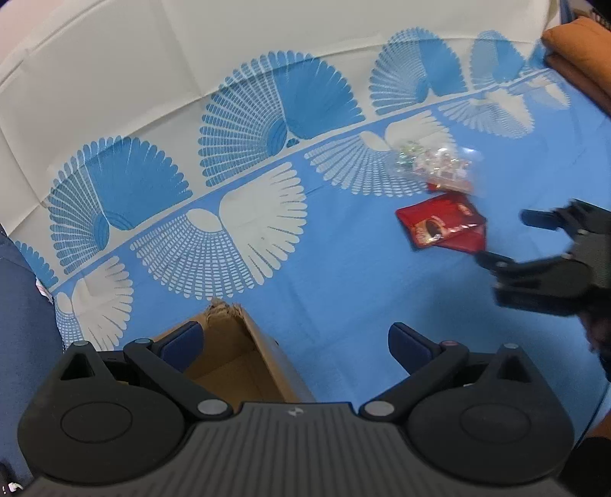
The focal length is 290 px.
Prompt: Where along the depth axis is the point at (290, 205), counting from the camera?
(a) 1125mm
(b) 405mm
(c) 675mm
(d) 243mm
Response: (b) 405mm

Prompt: Give the depth of the point at (87, 286) relative to the camera.
(a) 371mm
(b) 251mm
Response: (a) 371mm

Prompt: Looking at this photo, what's the depth of the point at (155, 93)?
(a) 1409mm
(b) 308mm
(c) 659mm
(d) 3013mm
Response: (b) 308mm

Prompt: For this image, determine the depth of the point at (244, 375).
(a) 600mm
(b) 128mm
(c) 1300mm
(d) 277mm
Response: (d) 277mm

